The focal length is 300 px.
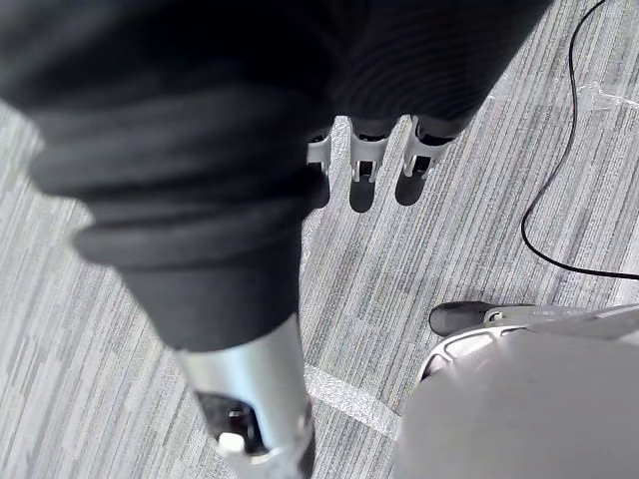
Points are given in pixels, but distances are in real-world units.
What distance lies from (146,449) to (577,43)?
3.953 ft

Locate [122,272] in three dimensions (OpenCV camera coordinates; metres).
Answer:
(-0.042, 0.005, 0.067)

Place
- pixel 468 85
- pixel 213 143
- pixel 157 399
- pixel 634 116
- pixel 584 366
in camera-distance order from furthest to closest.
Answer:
pixel 157 399, pixel 634 116, pixel 584 366, pixel 468 85, pixel 213 143

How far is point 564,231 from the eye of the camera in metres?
0.518

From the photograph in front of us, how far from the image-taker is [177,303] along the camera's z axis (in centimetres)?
6.6

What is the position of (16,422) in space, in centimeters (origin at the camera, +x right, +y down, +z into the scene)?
(-81.7, 47.4, 81.2)

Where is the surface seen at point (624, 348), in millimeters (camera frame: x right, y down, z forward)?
(153, 48, 144)

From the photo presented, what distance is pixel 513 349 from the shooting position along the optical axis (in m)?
0.196

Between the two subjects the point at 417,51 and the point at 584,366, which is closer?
the point at 417,51

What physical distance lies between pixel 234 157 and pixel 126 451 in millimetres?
901

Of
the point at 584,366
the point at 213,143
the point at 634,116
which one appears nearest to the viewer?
the point at 213,143

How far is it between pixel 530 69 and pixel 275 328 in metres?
0.739

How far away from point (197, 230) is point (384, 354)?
22.57 inches

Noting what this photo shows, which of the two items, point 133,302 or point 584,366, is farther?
point 133,302

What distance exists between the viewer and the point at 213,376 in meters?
0.069

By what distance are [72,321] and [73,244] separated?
961 millimetres

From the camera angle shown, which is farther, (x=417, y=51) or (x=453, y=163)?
(x=453, y=163)

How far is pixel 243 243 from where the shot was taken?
0.063 m

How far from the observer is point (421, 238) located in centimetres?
58.3

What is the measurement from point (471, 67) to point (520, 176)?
59.4cm

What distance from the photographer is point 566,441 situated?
13.2 centimetres

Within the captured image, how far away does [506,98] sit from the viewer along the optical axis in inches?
22.37

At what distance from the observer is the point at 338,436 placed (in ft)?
1.880
